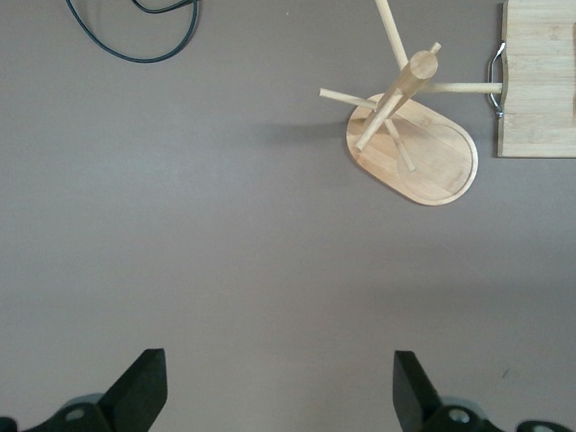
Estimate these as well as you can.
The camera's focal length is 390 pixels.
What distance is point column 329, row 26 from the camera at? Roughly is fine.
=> ~24 in
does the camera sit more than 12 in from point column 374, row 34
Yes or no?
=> yes
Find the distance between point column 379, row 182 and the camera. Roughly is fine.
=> ~24 in
